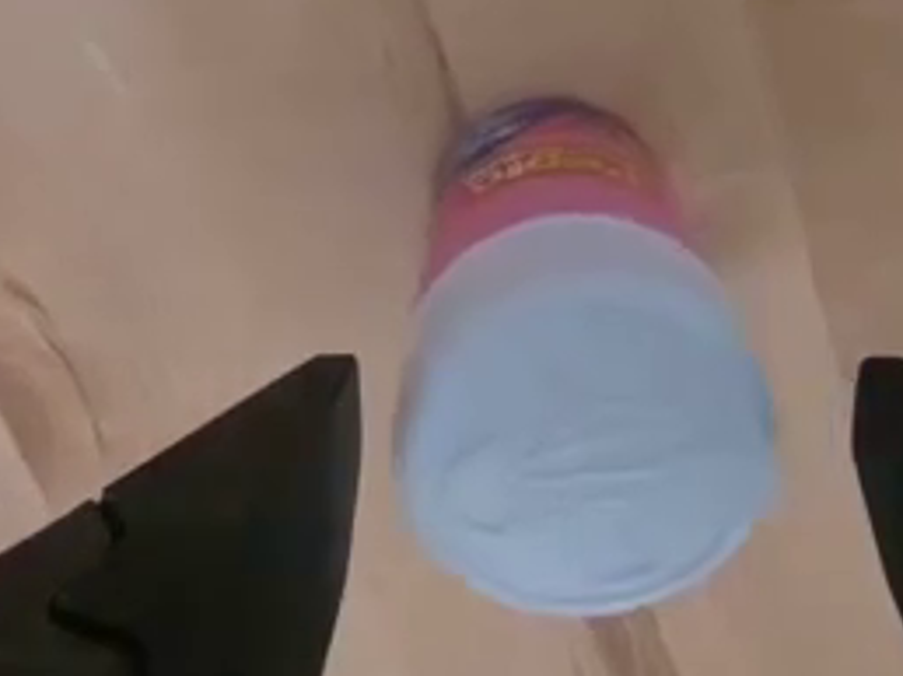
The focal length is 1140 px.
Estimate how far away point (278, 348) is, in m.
0.19
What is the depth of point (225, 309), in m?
0.19
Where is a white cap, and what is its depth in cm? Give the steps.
Position in the image: (586, 457)
Edge pixels: (588, 215), (588, 614)
Size in pixels = 614 - 215 = 399 px
Physical size ~ 4.0 cm
Distance = focal length * physical size / size in pixels = 1140 * 4.0 / 399 = 11.4 cm
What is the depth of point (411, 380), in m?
0.11
